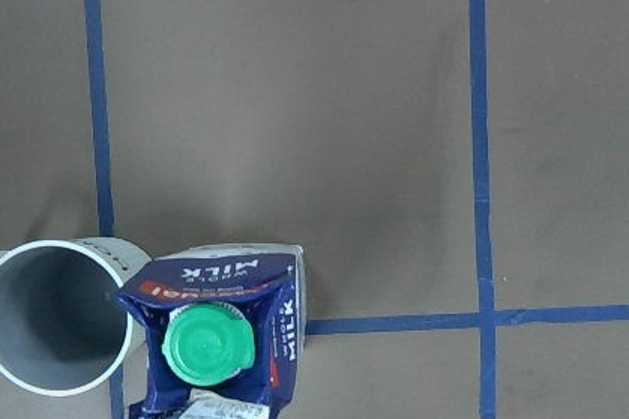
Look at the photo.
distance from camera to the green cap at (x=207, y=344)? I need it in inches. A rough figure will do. 10 in
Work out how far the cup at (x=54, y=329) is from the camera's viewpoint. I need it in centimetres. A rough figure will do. 44 cm
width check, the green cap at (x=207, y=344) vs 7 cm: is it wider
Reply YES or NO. NO
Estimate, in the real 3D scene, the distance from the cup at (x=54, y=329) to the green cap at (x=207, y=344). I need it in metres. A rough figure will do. 0.22 m
